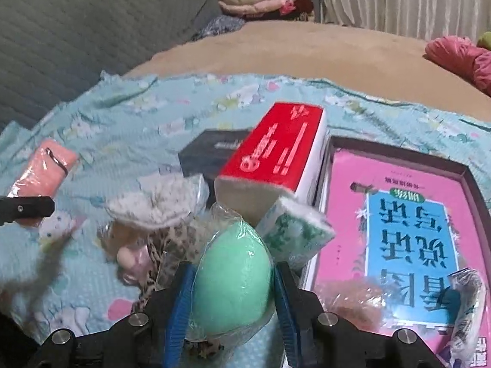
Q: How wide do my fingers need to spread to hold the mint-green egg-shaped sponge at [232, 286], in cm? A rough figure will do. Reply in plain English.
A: The real-world width of the mint-green egg-shaped sponge at [232, 286] is close to 3 cm.
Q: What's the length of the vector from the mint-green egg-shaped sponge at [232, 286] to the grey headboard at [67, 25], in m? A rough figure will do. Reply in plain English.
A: The mint-green egg-shaped sponge at [232, 286] and the grey headboard at [67, 25] are 0.95 m apart.
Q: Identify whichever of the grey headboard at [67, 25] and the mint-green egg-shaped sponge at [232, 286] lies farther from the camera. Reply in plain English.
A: Comparing the mint-green egg-shaped sponge at [232, 286] and the grey headboard at [67, 25], the more distant object is the grey headboard.
